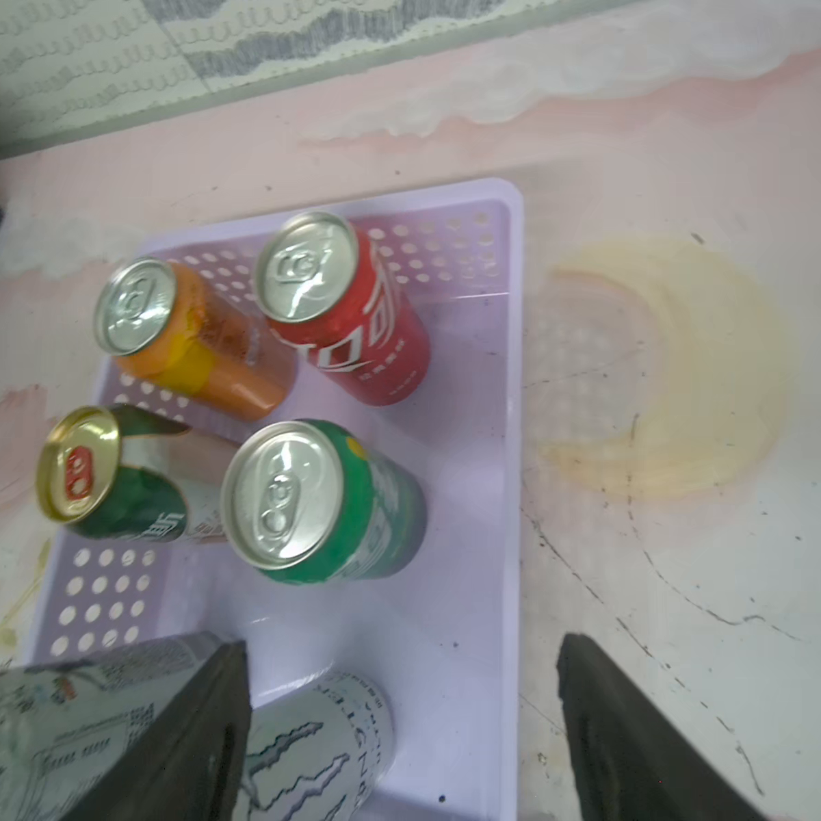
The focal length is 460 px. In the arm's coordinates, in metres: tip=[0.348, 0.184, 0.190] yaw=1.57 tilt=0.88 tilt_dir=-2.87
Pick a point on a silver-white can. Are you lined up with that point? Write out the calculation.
Silver-white can: at (317, 759)
Spot straight below the gripper: (501, 620)
Error right in the image ≈ -0.067 m
Error up in the image ≈ -0.046 m
Image right, in the arm's axes = (cos(yaw), sin(yaw)) = (cos(1.57), sin(1.57)) = (0.001, 1.000)
Image up, in the arm's axes = (-sin(yaw), cos(yaw)) = (-1.000, 0.001)
Move = error right × image right + error up × image up = -0.067 × (0.001, 1.000) + (-0.046) × (-1.000, 0.001) = (0.046, -0.067) m
Goal = tip + move = (0.348, 0.184) + (0.046, -0.067) = (0.394, 0.117) m
Distance to move = √(0.046² + (-0.067)²) = 0.081 m
Lined up (within 0.02 m)? 0.081 ≥ 0.02, so no
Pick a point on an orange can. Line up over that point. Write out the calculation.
Orange can: at (185, 340)
Spot straight below the gripper: (501, 620)
Error right in the image ≈ -0.143 m
Error up in the image ≈ 0.127 m
Image right, in the arm's axes = (cos(yaw), sin(yaw)) = (cos(1.57), sin(1.57)) = (0.001, 1.000)
Image up, in the arm's axes = (-sin(yaw), cos(yaw)) = (-1.000, 0.001)
Move = error right × image right + error up × image up = -0.143 × (0.001, 1.000) + 0.127 × (-1.000, 0.001) = (-0.127, -0.143) m
Goal = tip + move = (0.348, 0.184) + (-0.127, -0.143) = (0.221, 0.041) m
Distance to move = √((-0.127)² + (-0.143)²) = 0.191 m
Lined up before moving (within 0.02 m)? 0.191 ≥ 0.02, so no
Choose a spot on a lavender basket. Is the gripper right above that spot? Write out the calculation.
Lavender basket: at (422, 628)
Spot straight below the gripper: (501, 620)
Error right in the image ≈ -0.045 m
Error up in the image ≈ -0.005 m
Image right, in the arm's axes = (cos(yaw), sin(yaw)) = (cos(1.57), sin(1.57)) = (0.001, 1.000)
Image up, in the arm's axes = (-sin(yaw), cos(yaw)) = (-1.000, 0.001)
Move = error right × image right + error up × image up = -0.045 × (0.001, 1.000) + (-0.005) × (-1.000, 0.001) = (0.005, -0.045) m
Goal = tip + move = (0.348, 0.184) + (0.005, -0.045) = (0.353, 0.139) m
Distance to move = √(0.005² + (-0.045)²) = 0.045 m
Lined up (within 0.02 m)? 0.045 ≥ 0.02, so no
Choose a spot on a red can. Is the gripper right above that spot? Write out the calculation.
Red can: at (335, 306)
Spot straight below the gripper: (501, 620)
Error right in the image ≈ -0.051 m
Error up in the image ≈ 0.122 m
Image right, in the arm's axes = (cos(yaw), sin(yaw)) = (cos(1.57), sin(1.57)) = (0.001, 1.000)
Image up, in the arm's axes = (-sin(yaw), cos(yaw)) = (-1.000, 0.001)
Move = error right × image right + error up × image up = -0.051 × (0.001, 1.000) + 0.122 × (-1.000, 0.001) = (-0.122, -0.051) m
Goal = tip + move = (0.348, 0.184) + (-0.122, -0.051) = (0.226, 0.133) m
Distance to move = √((-0.122)² + (-0.051)²) = 0.132 m
Lined up (within 0.02 m)? 0.132 ≥ 0.02, so no
